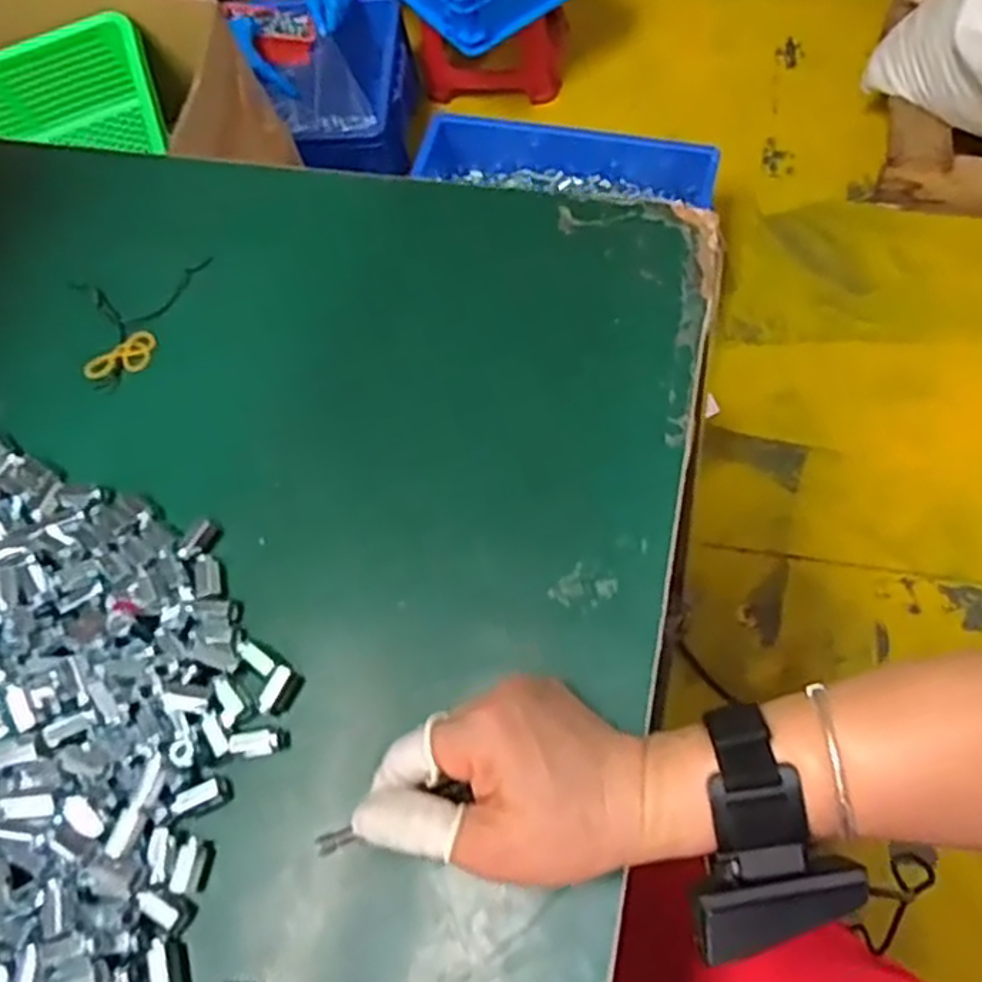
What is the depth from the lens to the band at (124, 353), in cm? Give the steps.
Edges: (88, 380), (155, 335)
True span parallel to the image plane ≈ 4.6 cm
Span in pixels = √((155 − 88)² + (380 − 335)²) = 81 px
Focal length ≈ 890 px
Distance = focal length × true span / span in pixels = 890 × 4.6 / 81 = 50.5 cm
